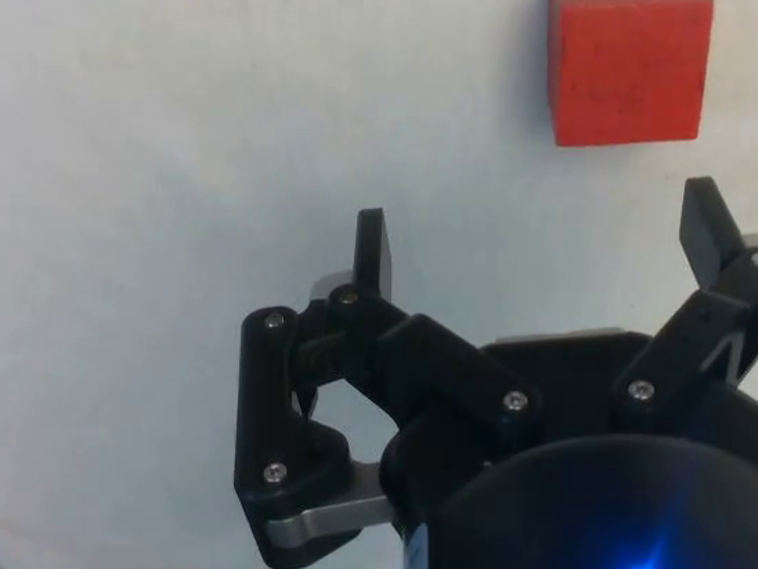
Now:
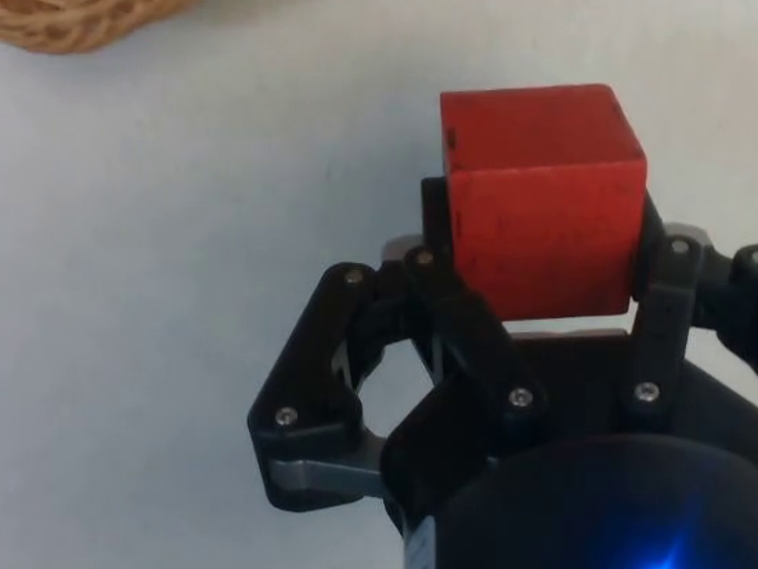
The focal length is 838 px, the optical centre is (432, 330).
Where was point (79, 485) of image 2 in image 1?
[67, 376]
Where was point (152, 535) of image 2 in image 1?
[149, 440]
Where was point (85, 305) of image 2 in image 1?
[69, 150]
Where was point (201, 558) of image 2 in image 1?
[202, 471]
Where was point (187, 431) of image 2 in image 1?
[186, 315]
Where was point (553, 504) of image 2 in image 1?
on the gripper
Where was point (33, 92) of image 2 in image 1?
out of view
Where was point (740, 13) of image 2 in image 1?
out of view
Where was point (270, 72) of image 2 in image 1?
out of view
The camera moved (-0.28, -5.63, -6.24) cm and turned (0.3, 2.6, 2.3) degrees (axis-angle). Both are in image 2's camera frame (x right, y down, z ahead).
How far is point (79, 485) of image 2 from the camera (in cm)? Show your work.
Match in image 1: (67, 376)
Lens distortion: small
Without the rotation = (67, 376) rotated by (-0.3, -2.6, -2.3) degrees = (23, 397)
Disparity in y = 397 − 485 = -88 px
Pixels from centre = 397 − 330 = 67 px
Depth = (focal length × move down − pixels from centre × move ahead) / disparity = (838 × (-5.63) − 67 × (-6.24)) / (-88) = (-4717.94 − (-418.08)) / (-88) = -4299.86 / (-88) = 48.9 cm
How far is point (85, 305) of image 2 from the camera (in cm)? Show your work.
Match in image 1: (69, 150)
Lens distortion: small
Without the rotation = (69, 150) rotated by (-0.3, -2.6, -2.3) degrees = (16, 167)
Disparity in y = 167 − 305 = -138 px
Pixels from centre = 167 − 330 = -163 px
Depth = (focal length × move down − pixels from centre × move ahead) / disparity = (838 × (-5.63) − (-163) × (-6.24)) / (-138) = (-4717.94 − 1017.12) / (-138) = -5735.06 / (-138) = 41.6 cm
